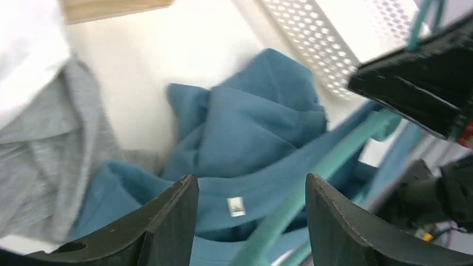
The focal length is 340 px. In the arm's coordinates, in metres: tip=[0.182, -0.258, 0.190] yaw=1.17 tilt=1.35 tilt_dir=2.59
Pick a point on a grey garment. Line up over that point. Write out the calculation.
Grey garment: at (27, 178)
Going straight down, the gripper lands at: (134, 237)
Gap right in the image ~ -0.086 m
Gap up in the image ~ 0.032 m
Image right, in the arm's axes = (cos(yaw), sin(yaw)) = (cos(1.17), sin(1.17)) = (0.390, 0.921)
Image up, in the arm's axes = (-sin(yaw), cos(yaw)) = (-0.921, 0.390)
Move = gap right * image right + gap up * image up = -0.086 * (0.390, 0.921) + 0.032 * (-0.921, 0.390) = (-0.063, -0.067) m
Goal = tip + move = (0.182, -0.258) + (-0.063, -0.067) = (0.119, -0.325) m
Length of the move = sqrt((-0.063)**2 + (-0.067)**2) = 0.092 m
Lined up already (within 0.02 m)? 0.092 >= 0.02, so no
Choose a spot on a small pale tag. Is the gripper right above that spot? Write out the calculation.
Small pale tag: at (237, 208)
Going straight down, the gripper lands at: (134, 237)
Gap right in the image ~ 0.069 m
Gap up in the image ~ 0.024 m
Image right, in the arm's axes = (cos(yaw), sin(yaw)) = (cos(1.17), sin(1.17)) = (0.390, 0.921)
Image up, in the arm's axes = (-sin(yaw), cos(yaw)) = (-0.921, 0.390)
Move = gap right * image right + gap up * image up = 0.069 * (0.390, 0.921) + 0.024 * (-0.921, 0.390) = (0.005, 0.073) m
Goal = tip + move = (0.182, -0.258) + (0.005, 0.073) = (0.187, -0.185) m
Length of the move = sqrt(0.005**2 + 0.073**2) = 0.073 m
Lined up (within 0.02 m)? 0.073 >= 0.02, so no
